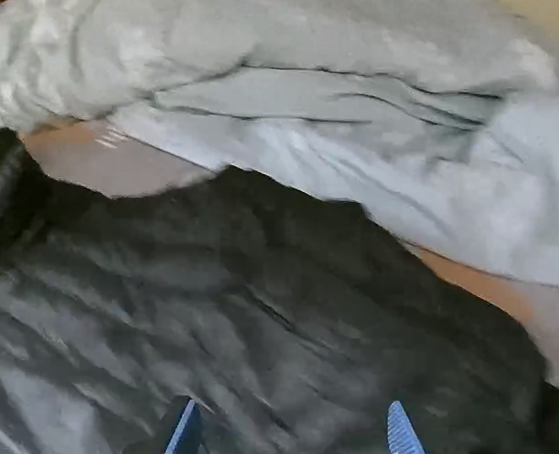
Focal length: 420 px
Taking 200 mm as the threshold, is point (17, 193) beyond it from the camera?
Yes

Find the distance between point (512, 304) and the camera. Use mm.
Roughly 354 mm.

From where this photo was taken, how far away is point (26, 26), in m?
Somewhere near 0.554 m.

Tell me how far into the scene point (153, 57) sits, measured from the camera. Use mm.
That's 525 mm.

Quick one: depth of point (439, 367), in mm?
Maybe 239 mm.

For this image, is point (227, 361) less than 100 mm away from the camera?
No

